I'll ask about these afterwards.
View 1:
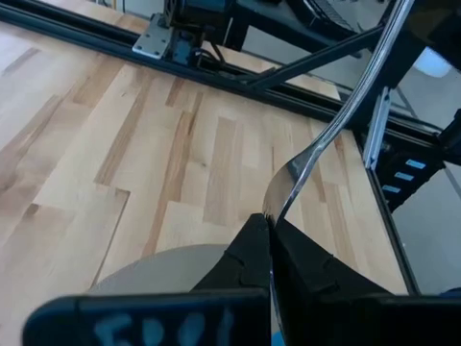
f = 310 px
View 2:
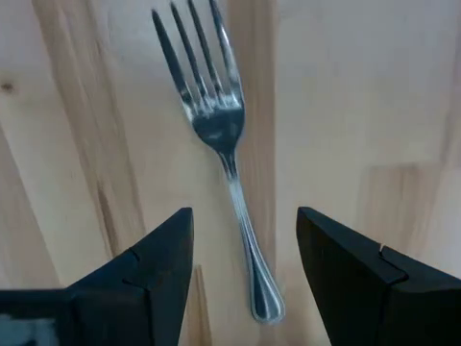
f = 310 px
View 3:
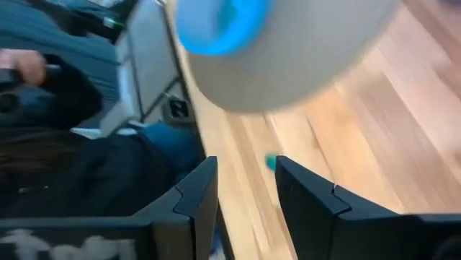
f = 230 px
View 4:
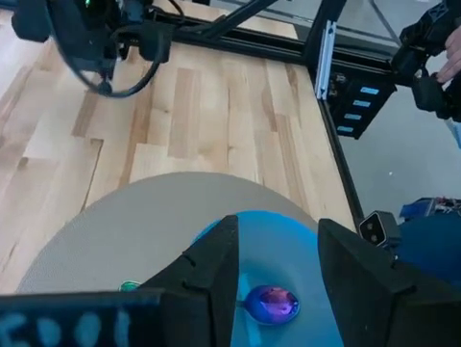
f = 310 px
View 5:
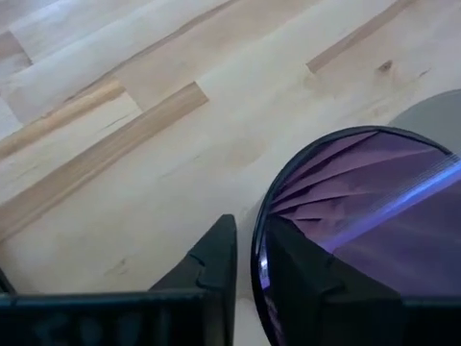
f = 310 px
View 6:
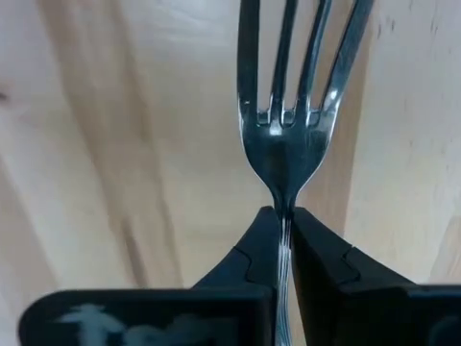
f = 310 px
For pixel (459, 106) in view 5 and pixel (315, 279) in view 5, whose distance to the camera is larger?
Pixel (459, 106) in view 5.

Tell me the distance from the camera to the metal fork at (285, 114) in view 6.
96 mm.

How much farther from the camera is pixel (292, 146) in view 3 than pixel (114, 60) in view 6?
184 mm.

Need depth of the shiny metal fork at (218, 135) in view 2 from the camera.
149 mm.

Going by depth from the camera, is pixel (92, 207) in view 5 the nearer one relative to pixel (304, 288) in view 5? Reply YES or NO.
NO.

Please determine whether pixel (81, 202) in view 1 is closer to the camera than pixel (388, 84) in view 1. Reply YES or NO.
YES.

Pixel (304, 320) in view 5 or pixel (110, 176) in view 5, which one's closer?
Pixel (304, 320) in view 5.

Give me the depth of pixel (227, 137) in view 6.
111 mm.

